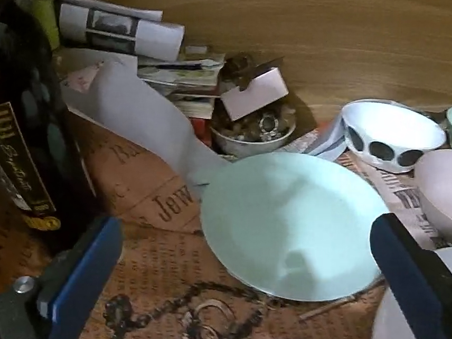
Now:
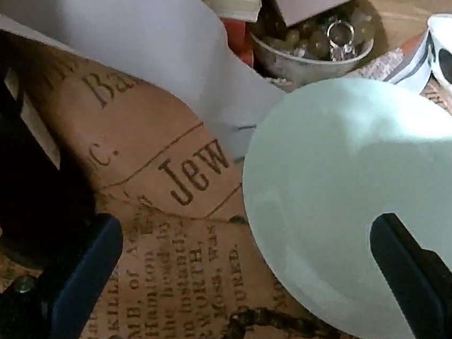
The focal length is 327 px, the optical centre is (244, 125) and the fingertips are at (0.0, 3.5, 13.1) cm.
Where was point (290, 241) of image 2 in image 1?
[232, 247]
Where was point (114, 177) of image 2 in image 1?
[127, 204]
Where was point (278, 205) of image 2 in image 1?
[222, 226]
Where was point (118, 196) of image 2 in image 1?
[128, 216]
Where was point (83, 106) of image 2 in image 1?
[111, 163]
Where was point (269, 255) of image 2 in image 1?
[219, 254]
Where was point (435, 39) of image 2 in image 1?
[345, 121]
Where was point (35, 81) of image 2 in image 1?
[85, 148]
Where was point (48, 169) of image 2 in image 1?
[90, 195]
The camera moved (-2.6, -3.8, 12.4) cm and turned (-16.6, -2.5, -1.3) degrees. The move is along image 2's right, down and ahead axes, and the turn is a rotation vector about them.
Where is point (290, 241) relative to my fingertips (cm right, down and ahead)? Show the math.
In image 1: (232, 247)
Lens distortion: small
Without the rotation = (232, 247) rotated by (16.6, 2.5, 1.3) degrees = (245, 147)
Disparity in y = 147 - 241 = -94 px
Pixels from centre = 147 - 125 = 22 px
Depth = (focal length · move down - pixels from centre · move ahead) / disparity = (327 · (-3.8) - 22 · 12.4) / (-94) = (-1242.6 - 272.8) / (-94) = -1515.4 / (-94) = 16.1 cm
Right of the camera ≈ 2.4 cm
Down from the camera ≈ 6.1 cm
Offset = (right, down, depth) - fingertips = (2.4, 6.1, 16.1) - (0.0, 3.5, 13.1) = (2.4, 2.6, 3.0) cm
Would the fingertips close on that exact spot? no
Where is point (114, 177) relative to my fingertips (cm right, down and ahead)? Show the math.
In image 1: (127, 204)
Lens distortion: too large to triangulate
Estimated depth ≈ 15.7 cm
Right of the camera ≈ -6.7 cm
Down from the camera ≈ 2.7 cm
Offset = (right, down, depth) - fingertips = (-6.7, 2.7, 15.7) - (0.0, 3.5, 13.1) = (-6.7, -0.8, 2.6) cm
Would the fingertips close on that exact spot? no
